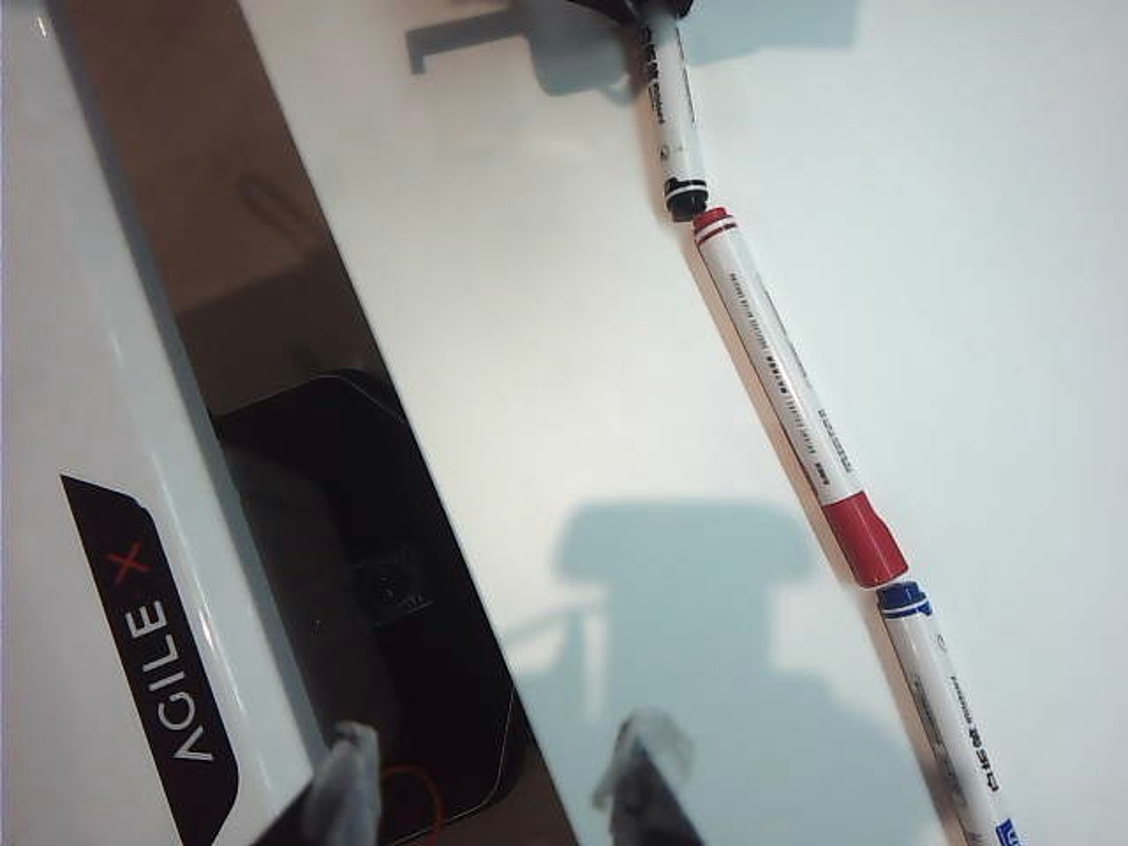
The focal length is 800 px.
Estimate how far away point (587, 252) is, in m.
0.305
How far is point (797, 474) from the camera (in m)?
0.293
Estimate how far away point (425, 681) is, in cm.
91.4
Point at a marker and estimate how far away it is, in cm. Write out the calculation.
Position in the image: (906, 612)
Edges: (923, 726), (968, 709)
Size in pixels = √((968 − 923)² + (726 − 709)²) = 48 px
Real size ≈ 1.6 cm
Distance from the camera = focal length × real size ÷ size in pixels = 800 × 1.6 ÷ 48 = 26.7 cm
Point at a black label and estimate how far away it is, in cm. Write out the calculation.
Position in the image: (173, 700)
Edges: (122, 664), (192, 641)
Size in pixels = √((192 − 122)² + (664 − 641)²) = 74 px
Real size ≈ 2.7 cm
Distance from the camera = focal length × real size ÷ size in pixels = 800 × 2.7 ÷ 74 = 29.2 cm
